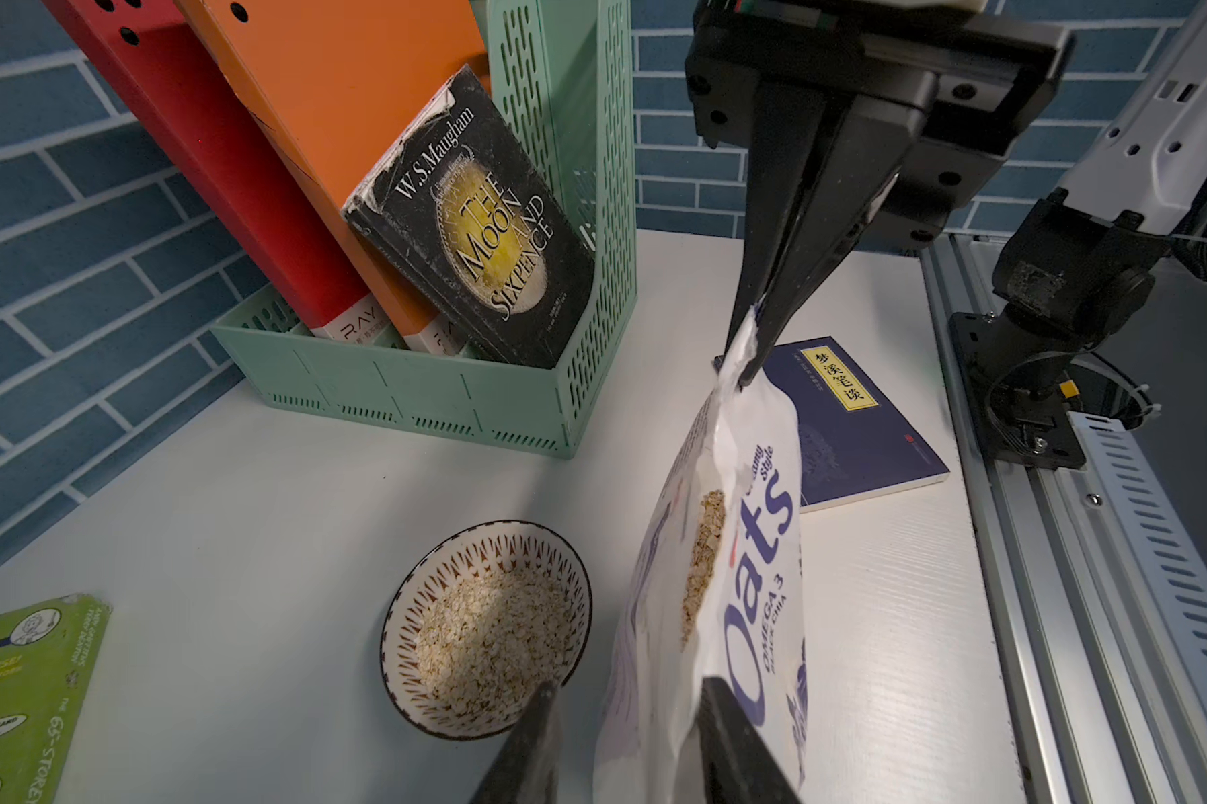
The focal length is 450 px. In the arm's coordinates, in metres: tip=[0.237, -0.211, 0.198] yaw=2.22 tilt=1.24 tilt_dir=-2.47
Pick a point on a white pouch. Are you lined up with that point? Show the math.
White pouch: pixel (696, 628)
Where the gripper would land if lowered straight down: below the picture
Offset right in the picture ≈ 0.014 m
Offset up in the picture ≈ 0.005 m
Picture right, in the arm's axes = (cos(yaw), sin(yaw)) = (cos(2.22), sin(2.22)) = (-0.605, 0.797)
Picture up, in the arm's axes = (-sin(yaw), cos(yaw)) = (-0.797, -0.605)
Move = offset right × picture right + offset up × picture up = 0.014 × (-0.605, 0.797) + 0.005 × (-0.797, -0.605) = (-0.012, 0.008) m
Target = tip + move = (0.237, -0.211) + (-0.012, 0.008) = (0.225, -0.203) m
Distance to move = √((-0.012)² + 0.008²) = 0.014 m
Lined up (within 0.02 m)? 0.014 < 0.02, so yes
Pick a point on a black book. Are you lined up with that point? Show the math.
Black book: pixel (454, 208)
Where the gripper would land if lowered straight down: below the picture
Offset right in the picture ≈ -0.123 m
Offset up in the picture ≈ 0.291 m
Picture right, in the arm's axes = (cos(yaw), sin(yaw)) = (cos(2.22), sin(2.22)) = (-0.605, 0.797)
Picture up, in the arm's axes = (-sin(yaw), cos(yaw)) = (-0.797, -0.605)
Move = offset right × picture right + offset up × picture up = -0.123 × (-0.605, 0.797) + 0.291 × (-0.797, -0.605) = (-0.158, -0.274) m
Target = tip + move = (0.237, -0.211) + (-0.158, -0.274) = (0.079, -0.485) m
Distance to move = √((-0.158)² + (-0.274)²) = 0.316 m
Lined up (within 0.02 m)? 0.316 ≥ 0.02, so no
